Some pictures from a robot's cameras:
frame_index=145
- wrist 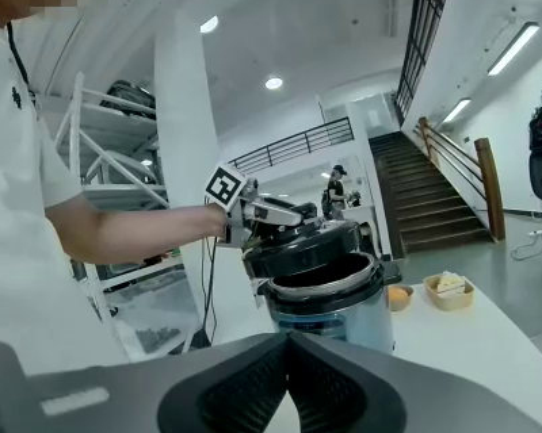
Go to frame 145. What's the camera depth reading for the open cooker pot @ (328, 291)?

The depth of the open cooker pot @ (328, 291) is 1.0 ft.

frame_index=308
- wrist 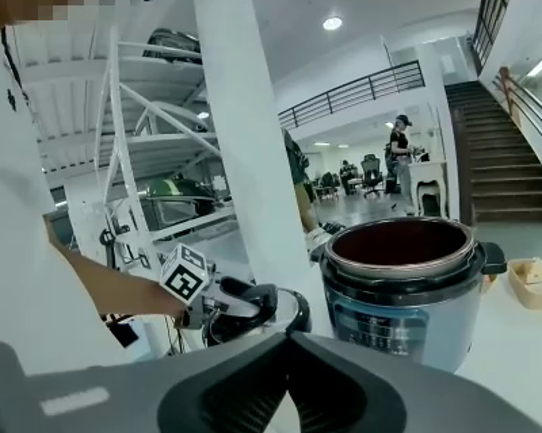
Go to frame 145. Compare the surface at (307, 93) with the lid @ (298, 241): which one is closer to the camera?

Depth-wise, of the surface at (307, 93) and the lid @ (298, 241), the nearer is the lid @ (298, 241).

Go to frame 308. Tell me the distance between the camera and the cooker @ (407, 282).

The distance from the camera to the cooker @ (407, 282) is 0.6 ft.

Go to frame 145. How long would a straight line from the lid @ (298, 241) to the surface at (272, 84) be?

In the real scene, the lid @ (298, 241) and the surface at (272, 84) are separated by 23.3 ft, point to point.

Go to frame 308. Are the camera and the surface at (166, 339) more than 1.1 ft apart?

Yes.

